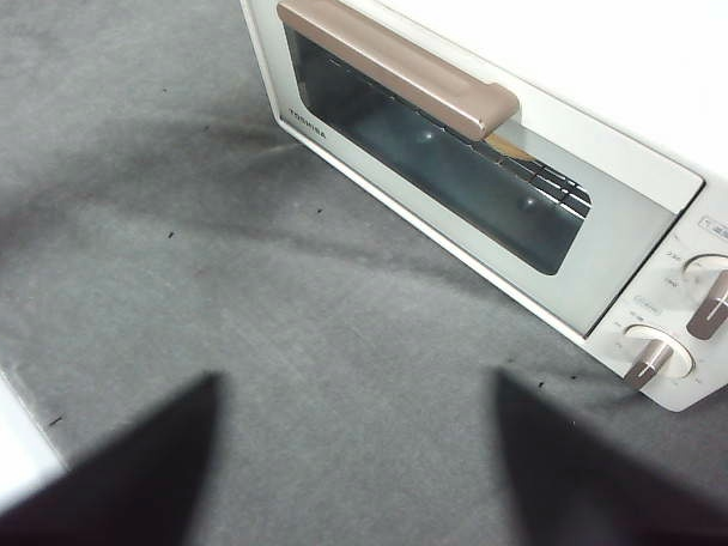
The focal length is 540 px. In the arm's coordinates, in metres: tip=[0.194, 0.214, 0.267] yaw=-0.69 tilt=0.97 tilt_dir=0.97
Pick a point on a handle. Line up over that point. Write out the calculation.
Handle: at (466, 103)
Where the gripper would land: (402, 536)
Offset right in the picture: about 0.043 m
Offset up in the picture: about 0.146 m
Picture right, in the arm's axes = (cos(yaw), sin(yaw)) = (cos(-0.69), sin(-0.69)) = (0.771, -0.637)
Picture up, in the arm's axes = (-sin(yaw), cos(yaw)) = (0.637, 0.771)
Move = offset right * picture right + offset up * picture up = 0.043 * (0.771, -0.637) + 0.146 * (0.637, 0.771) = (0.126, 0.085) m
Target = tip + move = (0.194, 0.214) + (0.126, 0.085) = (0.320, 0.299) m
Length of the move = sqrt(0.126^2 + 0.085^2) = 0.152 m
Lined up to begin with (within 0.02 m)? 0.152 >= 0.02, so no
